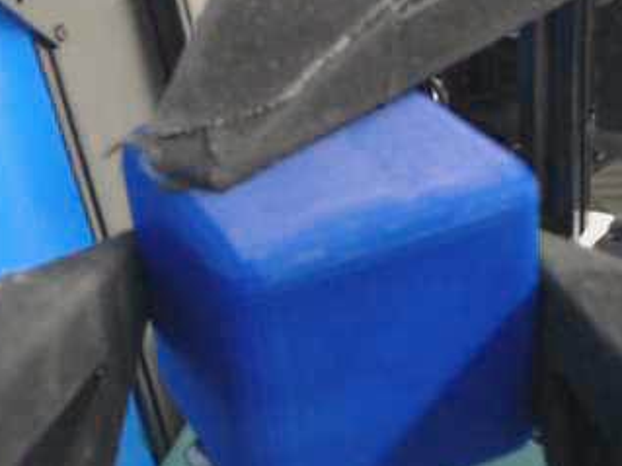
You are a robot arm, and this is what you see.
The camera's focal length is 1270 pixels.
**Question:** depth of the spot at pixel (338, 398)
(Unit: cm) A rough figure will do.
**Answer:** 13 cm

**Question:** How far does the camera sit from the spot at pixel (314, 47)? (Unit: cm) A rough figure will do.
**Answer:** 14 cm

**Question:** What is the distance between the camera and the block at (346, 314)? (Unit: cm) A rough figure will do. Answer 'null' if you can't see it.
**Answer:** 12 cm

